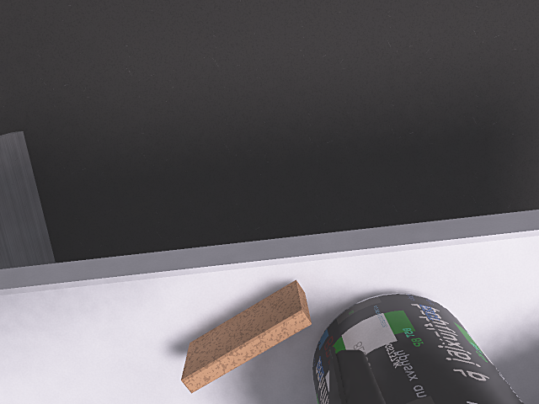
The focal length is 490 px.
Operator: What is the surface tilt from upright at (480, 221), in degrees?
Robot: 0
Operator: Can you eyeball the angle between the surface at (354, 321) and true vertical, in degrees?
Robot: 0
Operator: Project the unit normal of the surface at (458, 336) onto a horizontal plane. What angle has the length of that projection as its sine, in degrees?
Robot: 90
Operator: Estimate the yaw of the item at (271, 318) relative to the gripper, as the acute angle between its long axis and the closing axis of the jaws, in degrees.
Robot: 31
